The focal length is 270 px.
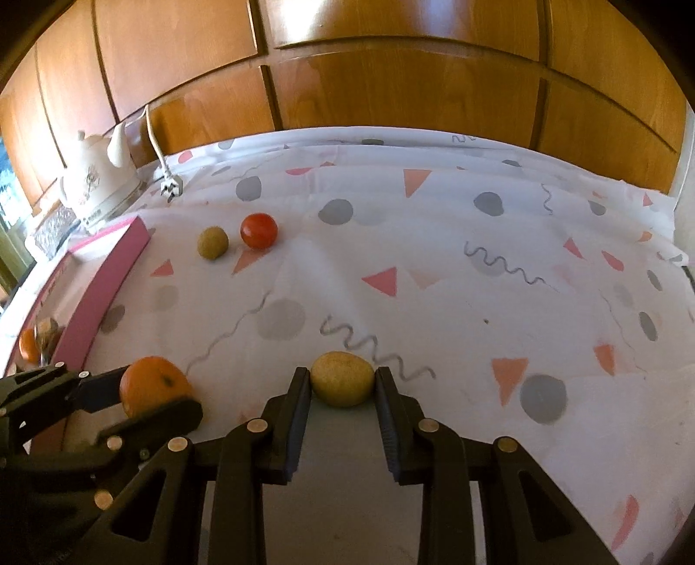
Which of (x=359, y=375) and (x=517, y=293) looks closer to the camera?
(x=359, y=375)

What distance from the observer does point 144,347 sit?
0.14 meters

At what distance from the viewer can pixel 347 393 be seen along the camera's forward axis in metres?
0.11

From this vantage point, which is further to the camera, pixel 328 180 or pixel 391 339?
pixel 328 180

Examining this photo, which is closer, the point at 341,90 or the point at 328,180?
the point at 328,180

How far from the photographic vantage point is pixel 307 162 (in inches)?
11.30

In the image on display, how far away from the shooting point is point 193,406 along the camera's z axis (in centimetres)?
10.4

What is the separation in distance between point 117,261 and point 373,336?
9.20 inches

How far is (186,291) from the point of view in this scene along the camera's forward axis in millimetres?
174

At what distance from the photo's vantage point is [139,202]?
1.069ft

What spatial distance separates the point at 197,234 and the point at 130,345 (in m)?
0.12

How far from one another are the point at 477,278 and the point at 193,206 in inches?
11.24

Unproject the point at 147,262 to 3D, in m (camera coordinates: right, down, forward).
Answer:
(-0.184, -0.039, 0.203)

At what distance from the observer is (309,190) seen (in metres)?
0.23

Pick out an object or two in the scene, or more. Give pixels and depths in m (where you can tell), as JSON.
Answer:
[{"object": "small yellow-brown fruit", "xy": [342, 385], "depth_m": 0.107}, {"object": "white kettle", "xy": [98, 178]}, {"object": "cloth-covered worktop", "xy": [435, 270], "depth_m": 0.167}]

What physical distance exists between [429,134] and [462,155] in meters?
0.05

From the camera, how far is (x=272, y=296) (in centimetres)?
16.5

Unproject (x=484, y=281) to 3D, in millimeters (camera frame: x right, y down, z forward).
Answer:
(94, -14, 157)
